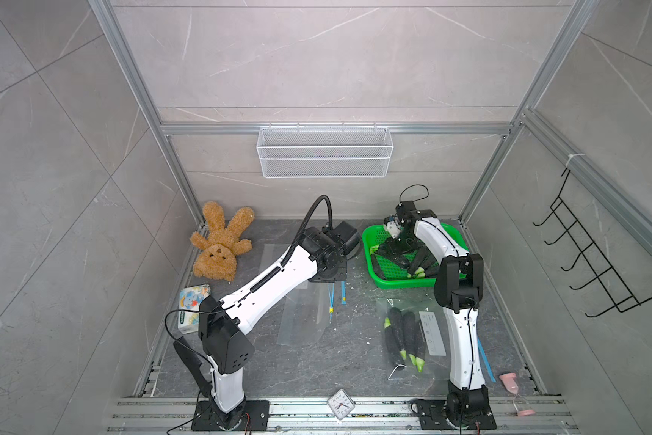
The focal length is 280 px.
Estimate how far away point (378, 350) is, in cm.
87.0
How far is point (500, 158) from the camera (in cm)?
101.2
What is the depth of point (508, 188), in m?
0.999
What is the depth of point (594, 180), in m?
0.653
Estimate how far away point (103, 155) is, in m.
0.715
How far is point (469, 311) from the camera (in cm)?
65.3
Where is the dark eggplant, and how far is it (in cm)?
(419, 347), 84.7 cm
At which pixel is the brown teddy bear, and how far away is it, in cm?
(219, 248), 99.1 cm
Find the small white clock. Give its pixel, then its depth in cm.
(341, 404), 75.4 cm
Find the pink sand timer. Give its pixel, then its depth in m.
(522, 408), 0.756 m
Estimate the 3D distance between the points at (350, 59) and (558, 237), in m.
0.775
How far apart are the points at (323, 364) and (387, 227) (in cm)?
52.1
